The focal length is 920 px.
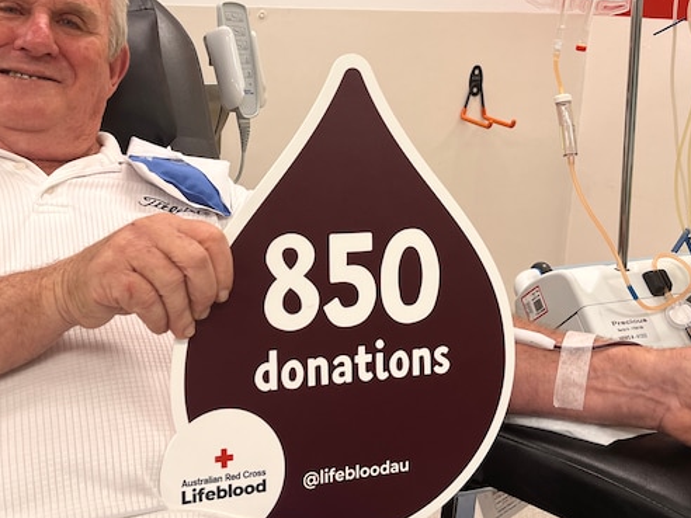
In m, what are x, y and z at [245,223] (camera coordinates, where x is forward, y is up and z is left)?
(0.86, 0.03, 0.09)

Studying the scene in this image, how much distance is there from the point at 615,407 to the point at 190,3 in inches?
57.1

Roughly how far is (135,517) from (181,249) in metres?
0.36

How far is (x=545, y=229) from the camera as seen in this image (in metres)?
2.83

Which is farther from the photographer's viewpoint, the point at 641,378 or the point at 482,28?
the point at 482,28

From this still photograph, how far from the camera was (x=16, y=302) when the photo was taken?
0.96 meters

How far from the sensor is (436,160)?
8.52 feet

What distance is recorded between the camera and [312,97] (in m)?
2.39

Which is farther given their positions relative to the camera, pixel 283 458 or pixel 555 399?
pixel 555 399

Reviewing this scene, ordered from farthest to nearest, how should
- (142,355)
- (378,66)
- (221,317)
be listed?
(378,66), (142,355), (221,317)

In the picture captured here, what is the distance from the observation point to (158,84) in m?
1.65

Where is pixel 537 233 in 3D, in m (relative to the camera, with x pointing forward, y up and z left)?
(2.83, 0.08, -0.57)

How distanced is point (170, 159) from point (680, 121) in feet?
4.92

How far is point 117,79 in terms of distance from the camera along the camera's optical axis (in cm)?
159

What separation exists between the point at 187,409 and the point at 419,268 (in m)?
0.27

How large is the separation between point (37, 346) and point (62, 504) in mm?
177

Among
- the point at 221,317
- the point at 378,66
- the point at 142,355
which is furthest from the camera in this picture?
the point at 378,66

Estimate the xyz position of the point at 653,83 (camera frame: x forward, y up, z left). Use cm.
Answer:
(246, 46, -80)

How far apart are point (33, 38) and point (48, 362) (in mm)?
591

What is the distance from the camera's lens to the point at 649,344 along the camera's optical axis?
1.40 meters

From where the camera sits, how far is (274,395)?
35.3 inches

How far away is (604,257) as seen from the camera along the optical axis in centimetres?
274
